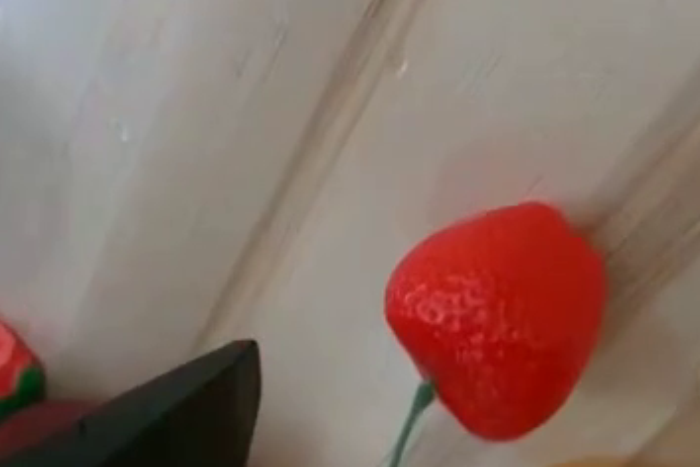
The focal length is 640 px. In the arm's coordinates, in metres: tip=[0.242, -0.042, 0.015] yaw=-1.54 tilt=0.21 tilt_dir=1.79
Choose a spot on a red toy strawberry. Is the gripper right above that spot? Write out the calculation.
Red toy strawberry: at (497, 317)
Spot straight below the gripper: (487, 363)
Offset right in the picture ≈ 0.000 m
Offset up in the picture ≈ 0.008 m
Picture right, in the arm's axes = (cos(yaw), sin(yaw)) = (cos(-1.54), sin(-1.54)) = (0.031, -1.000)
Picture up, in the arm's axes = (-sin(yaw), cos(yaw)) = (1.000, 0.031)
Move = offset right × picture right + offset up × picture up = 0.000 × (0.031, -1.000) + 0.008 × (1.000, 0.031) = (0.008, 0.000) m
Goal = tip + move = (0.242, -0.042) + (0.008, 0.000) = (0.250, -0.042) m
Distance to move = √(0.008² + 0.000²) = 0.008 m
Lined up (within 0.02 m)? 0.008 < 0.02, so yes
